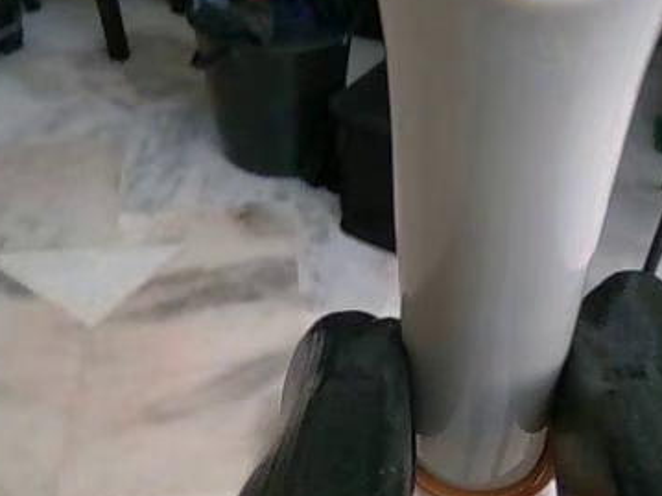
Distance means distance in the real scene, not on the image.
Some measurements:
Say how far point (531, 391) is from point (596, 159). Roughly is fine.
Answer: Looks like 29 mm.
Say how far point (555, 211) is from point (530, 244). Roughly is fine.
Answer: Looks like 4 mm.
Say how far point (305, 231) is from point (159, 148). Roughly is fine.
Answer: Looks like 331 mm.
Which is nearer to the camera, would you say: point (305, 231) or point (555, 211)?
Answer: Point (555, 211), I think.
Along the viewing direction, how far away is point (531, 391)? Roughly is fine.
Answer: 83 mm.
